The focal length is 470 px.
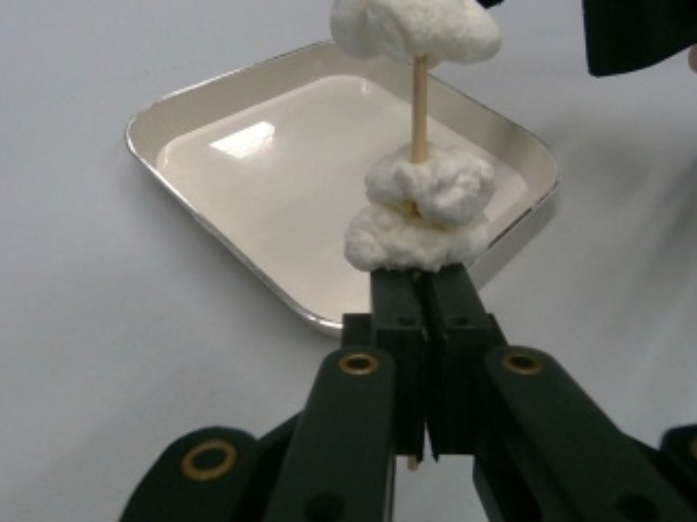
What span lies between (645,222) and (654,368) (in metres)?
0.084

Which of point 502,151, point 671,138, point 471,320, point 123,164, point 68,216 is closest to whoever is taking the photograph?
point 471,320

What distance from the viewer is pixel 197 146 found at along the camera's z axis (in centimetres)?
21.9

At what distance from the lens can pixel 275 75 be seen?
0.247 meters

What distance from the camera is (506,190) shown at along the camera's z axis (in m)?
0.223

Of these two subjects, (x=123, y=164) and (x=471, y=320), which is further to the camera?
(x=123, y=164)

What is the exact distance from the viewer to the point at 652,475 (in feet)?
0.158

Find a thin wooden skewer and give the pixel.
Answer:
(419, 101)

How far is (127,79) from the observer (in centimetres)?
25.2

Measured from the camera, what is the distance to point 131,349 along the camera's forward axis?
15.5 cm

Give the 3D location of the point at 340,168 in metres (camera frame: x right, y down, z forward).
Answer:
(-0.003, -0.043, 0.221)

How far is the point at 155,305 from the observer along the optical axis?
166mm

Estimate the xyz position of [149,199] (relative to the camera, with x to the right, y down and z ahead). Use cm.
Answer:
(-8.2, -2.6, 19.8)

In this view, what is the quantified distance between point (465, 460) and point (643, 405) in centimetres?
7.0

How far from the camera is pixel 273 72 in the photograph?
24.6 cm

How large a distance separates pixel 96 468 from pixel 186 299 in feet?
0.194

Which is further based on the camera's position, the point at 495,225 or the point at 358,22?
the point at 495,225

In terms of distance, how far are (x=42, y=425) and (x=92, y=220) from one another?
82 mm
